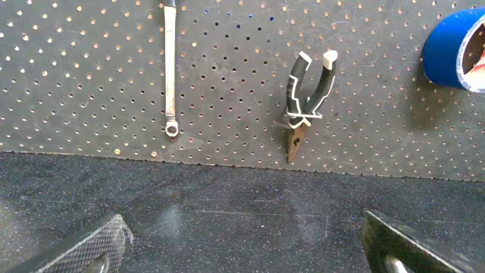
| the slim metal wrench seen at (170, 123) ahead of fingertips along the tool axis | 23.2 cm. |
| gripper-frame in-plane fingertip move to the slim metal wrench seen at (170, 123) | Left by 10.6 cm; down by 6.0 cm. |
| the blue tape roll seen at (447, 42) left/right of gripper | Right. |
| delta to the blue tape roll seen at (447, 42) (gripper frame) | Right by 22.6 cm; up by 4.6 cm; forward by 24.4 cm. |
